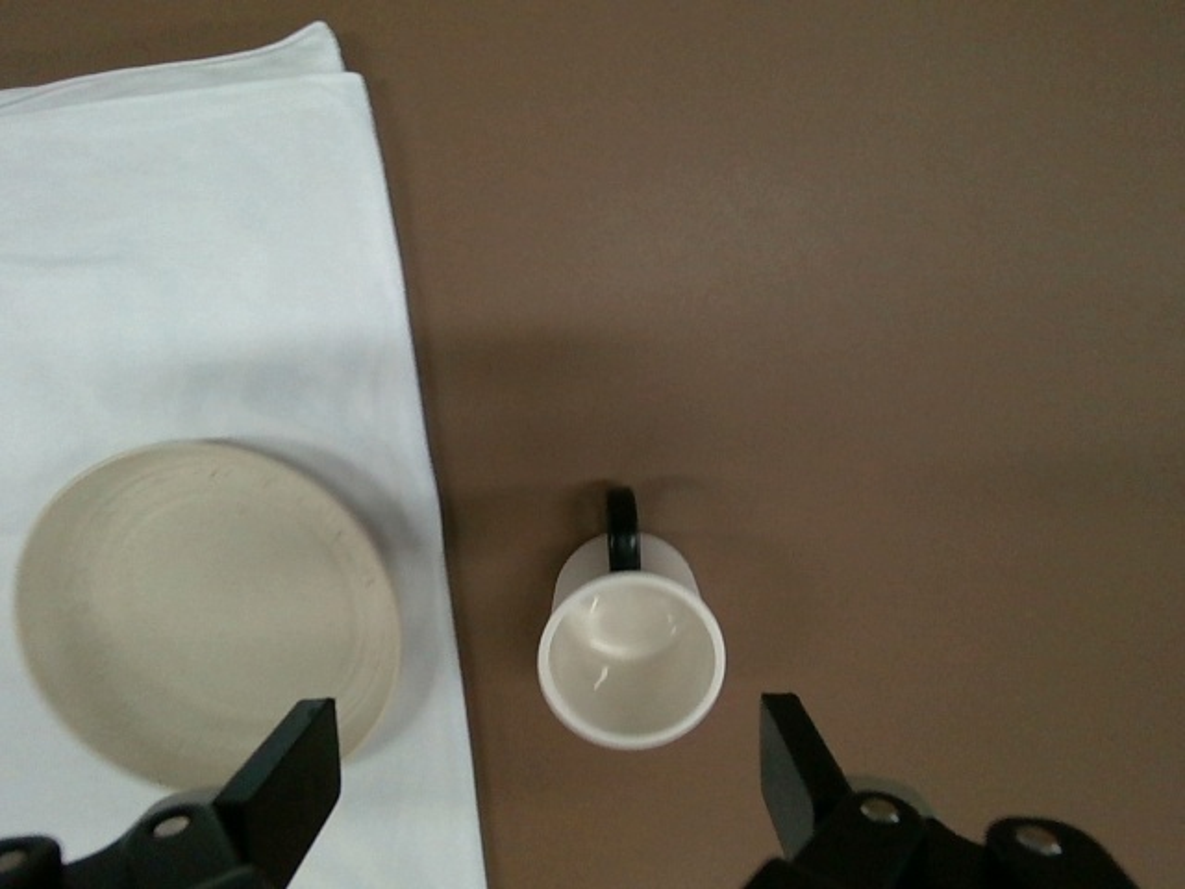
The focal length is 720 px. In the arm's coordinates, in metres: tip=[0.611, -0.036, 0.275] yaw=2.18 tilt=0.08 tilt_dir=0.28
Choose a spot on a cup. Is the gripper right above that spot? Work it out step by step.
Cup: pixel (632, 647)
Spot straight below the gripper: (585, 463)
Gap right in the image ≈ 0.028 m
Gap up in the image ≈ -0.117 m
Image right, in the arm's axes = (cos(yaw), sin(yaw)) = (cos(2.18), sin(2.18)) = (-0.572, 0.820)
Image up, in the arm's axes = (-sin(yaw), cos(yaw)) = (-0.820, -0.572)
Move = gap right · image right + gap up · image up = 0.028 · (-0.572, 0.820) + (-0.117) · (-0.820, -0.572) = (0.080, 0.090) m
Goal = tip + move = (0.611, -0.036) + (0.080, 0.090) = (0.691, 0.054) m
Length of the move = √(0.080² + 0.090²) = 0.120 m
Lined up (within 0.02 m)? 0.120 ≥ 0.02, so no
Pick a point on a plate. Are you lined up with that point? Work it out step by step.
Plate: pixel (204, 591)
Spot straight below the gripper: (585, 463)
Gap right in the image ≈ -0.232 m
Gap up in the image ≈ -0.075 m
Image right, in the arm's axes = (cos(yaw), sin(yaw)) = (cos(2.18), sin(2.18)) = (-0.572, 0.820)
Image up, in the arm's axes = (-sin(yaw), cos(yaw)) = (-0.820, -0.572)
Move = gap right · image right + gap up · image up = -0.232 · (-0.572, 0.820) + (-0.075) · (-0.820, -0.572) = (0.194, -0.147) m
Goal = tip + move = (0.611, -0.036) + (0.194, -0.147) = (0.805, -0.183) m
Length of the move = √(0.194² + (-0.147)²) = 0.243 m
Lined up (within 0.02 m)? 0.243 ≥ 0.02, so no
